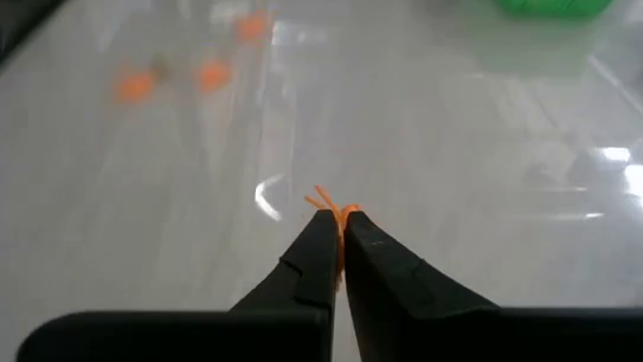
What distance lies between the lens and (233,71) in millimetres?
279

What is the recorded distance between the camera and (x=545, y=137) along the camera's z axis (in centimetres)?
24.6

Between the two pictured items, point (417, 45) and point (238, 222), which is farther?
point (417, 45)

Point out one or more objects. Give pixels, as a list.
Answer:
- tiny orange trinket (332, 206)

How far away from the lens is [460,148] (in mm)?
235

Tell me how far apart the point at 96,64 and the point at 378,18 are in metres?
0.24

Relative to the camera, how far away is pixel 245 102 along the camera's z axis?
0.834ft

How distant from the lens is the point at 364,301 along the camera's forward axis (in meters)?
0.08

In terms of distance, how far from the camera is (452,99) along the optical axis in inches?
10.58

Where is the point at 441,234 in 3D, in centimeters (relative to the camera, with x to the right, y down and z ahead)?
(5.8, 2.6, 19.0)

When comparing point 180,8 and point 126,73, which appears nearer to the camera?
point 126,73

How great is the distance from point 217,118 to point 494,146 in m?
0.17

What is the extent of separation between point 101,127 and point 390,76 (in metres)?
0.20

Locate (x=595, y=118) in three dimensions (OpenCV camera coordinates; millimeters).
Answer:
(184, -42, 263)

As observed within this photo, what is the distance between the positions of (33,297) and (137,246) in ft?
0.14

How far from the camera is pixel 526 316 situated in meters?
0.04

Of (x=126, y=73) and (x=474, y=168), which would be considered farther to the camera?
(x=126, y=73)

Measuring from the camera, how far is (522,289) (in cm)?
17.3
